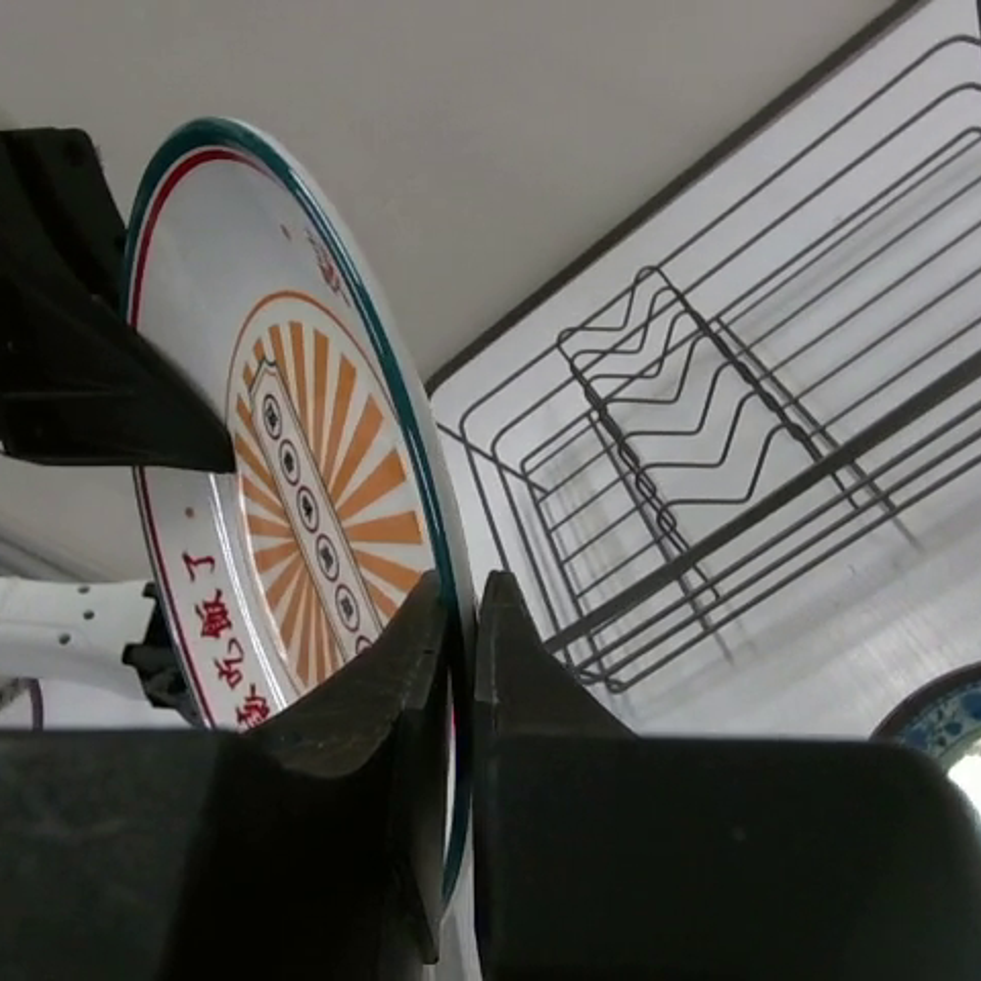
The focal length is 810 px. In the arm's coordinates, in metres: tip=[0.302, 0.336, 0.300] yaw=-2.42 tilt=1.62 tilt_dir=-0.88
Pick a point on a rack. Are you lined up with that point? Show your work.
Rack: pixel (904, 301)
Going straight down, the gripper lands at: (895, 930)
Gap right in the picture ≈ 0.113 m
Gap up in the picture ≈ 0.323 m
Picture right, in the arm's axes = (cos(yaw), sin(yaw)) = (cos(-2.42), sin(-2.42)) = (-0.751, -0.661)
Picture up, in the arm's axes = (-sin(yaw), cos(yaw)) = (0.661, -0.751)
Move = gap right * picture right + gap up * picture up = 0.113 * (-0.751, -0.661) + 0.323 * (0.661, -0.751) = (0.129, -0.317) m
Goal = tip + move = (0.302, 0.336) + (0.129, -0.317) = (0.431, 0.019) m
Length of the move = sqrt(0.129^2 + (-0.317)^2) = 0.342 m
Lined up (within 0.02 m)? 0.342 >= 0.02, so no
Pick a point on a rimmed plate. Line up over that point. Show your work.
Rimmed plate: pixel (287, 556)
Going straight down, the gripper lands at: (895, 930)
Gap right in the picture ≈ -0.082 m
Gap up in the picture ≈ 0.056 m
Picture right, in the arm's axes = (cos(yaw), sin(yaw)) = (cos(-2.42), sin(-2.42)) = (-0.751, -0.661)
Picture up, in the arm's axes = (-sin(yaw), cos(yaw)) = (0.661, -0.751)
Move = gap right * picture right + gap up * picture up = -0.082 * (-0.751, -0.661) + 0.056 * (0.661, -0.751) = (0.099, 0.012) m
Goal = tip + move = (0.302, 0.336) + (0.099, 0.012) = (0.401, 0.348) m
Length of the move = sqrt(0.099^2 + 0.012^2) = 0.100 m
Lined up to begin with (within 0.02 m)? 0.100 >= 0.02, so no
